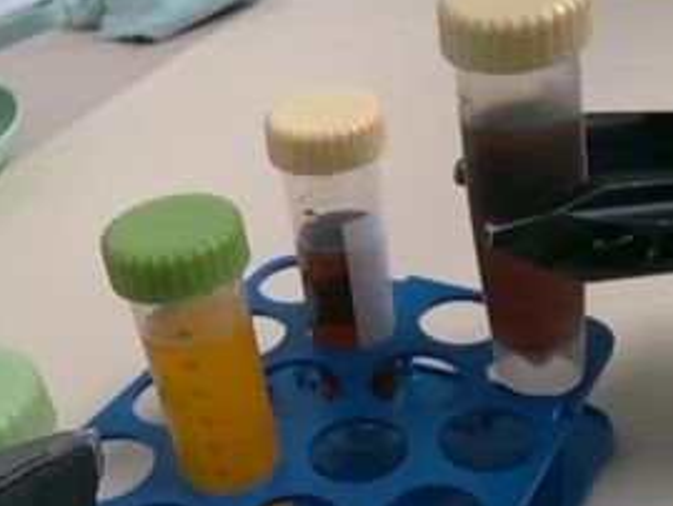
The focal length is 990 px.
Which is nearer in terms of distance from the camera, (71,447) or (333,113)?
(71,447)

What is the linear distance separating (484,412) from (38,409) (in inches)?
5.32

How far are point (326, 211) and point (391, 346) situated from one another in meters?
0.050

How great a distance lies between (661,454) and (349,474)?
0.362ft

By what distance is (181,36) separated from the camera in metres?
0.760

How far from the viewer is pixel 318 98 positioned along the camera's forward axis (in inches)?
11.43

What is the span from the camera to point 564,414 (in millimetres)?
272

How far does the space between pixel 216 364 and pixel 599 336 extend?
0.123 metres

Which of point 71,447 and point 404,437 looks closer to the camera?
point 71,447

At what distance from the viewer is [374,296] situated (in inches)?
11.81

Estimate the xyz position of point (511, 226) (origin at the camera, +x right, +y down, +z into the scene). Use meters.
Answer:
(0.044, -0.006, 0.250)

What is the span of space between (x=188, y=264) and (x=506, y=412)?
4.13 inches

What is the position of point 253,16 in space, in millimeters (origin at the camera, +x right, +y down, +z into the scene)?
(-63, -178, 783)

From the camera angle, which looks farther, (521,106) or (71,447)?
(521,106)

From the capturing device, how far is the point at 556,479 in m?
0.279

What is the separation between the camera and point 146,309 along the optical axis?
0.758 feet

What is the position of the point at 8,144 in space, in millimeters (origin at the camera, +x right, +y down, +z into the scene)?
(-184, -60, 567)

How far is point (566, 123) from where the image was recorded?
0.792 feet

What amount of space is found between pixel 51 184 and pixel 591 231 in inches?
15.03

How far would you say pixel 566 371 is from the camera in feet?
0.904

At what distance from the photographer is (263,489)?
0.256 m
